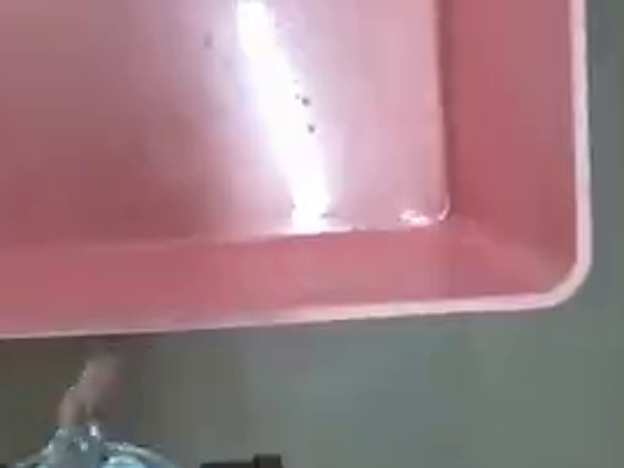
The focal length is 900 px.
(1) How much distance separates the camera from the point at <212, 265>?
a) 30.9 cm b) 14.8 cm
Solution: a
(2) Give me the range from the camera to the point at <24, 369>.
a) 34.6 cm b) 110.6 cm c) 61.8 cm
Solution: a
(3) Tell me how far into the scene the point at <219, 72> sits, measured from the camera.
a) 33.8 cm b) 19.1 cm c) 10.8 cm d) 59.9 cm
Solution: a
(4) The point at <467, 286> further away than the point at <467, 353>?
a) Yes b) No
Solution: b
